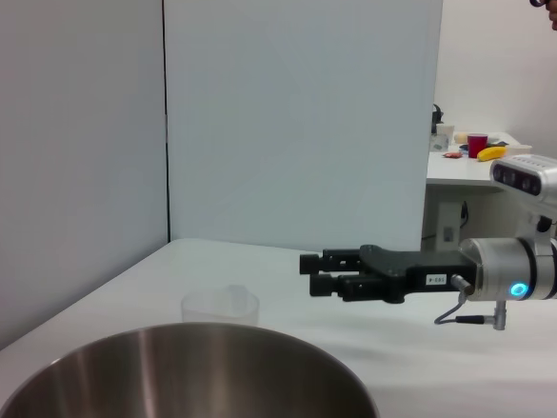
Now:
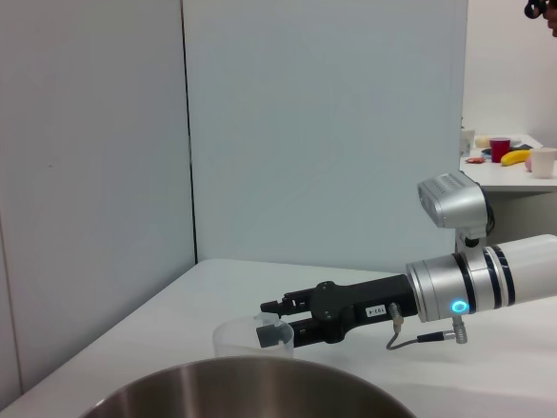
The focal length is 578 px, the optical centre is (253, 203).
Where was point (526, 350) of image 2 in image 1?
[481, 331]
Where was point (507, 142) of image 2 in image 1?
[485, 138]
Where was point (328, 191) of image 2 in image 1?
[300, 175]
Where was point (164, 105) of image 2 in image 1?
[140, 82]
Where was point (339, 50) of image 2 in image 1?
[315, 36]
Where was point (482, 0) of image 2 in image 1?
out of view
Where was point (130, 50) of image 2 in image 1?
[107, 26]
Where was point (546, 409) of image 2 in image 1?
[494, 386]
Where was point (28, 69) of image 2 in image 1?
[0, 37]
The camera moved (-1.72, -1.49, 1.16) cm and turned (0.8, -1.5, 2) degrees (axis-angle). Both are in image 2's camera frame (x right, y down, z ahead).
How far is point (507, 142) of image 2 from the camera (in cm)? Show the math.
Match in image 1: (485, 138)
Lens distortion: small
With the camera's turn undone = (485, 138) rotated by (-0.8, 1.5, -2) degrees = (500, 137)
Parallax in x = 500 − 507 = -7 px, too small to triangulate
Depth by eye ≈ 195.4 cm
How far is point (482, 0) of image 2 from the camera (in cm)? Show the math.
Match in image 1: out of view, so can't triangulate
Depth by eye ≈ 233.6 cm
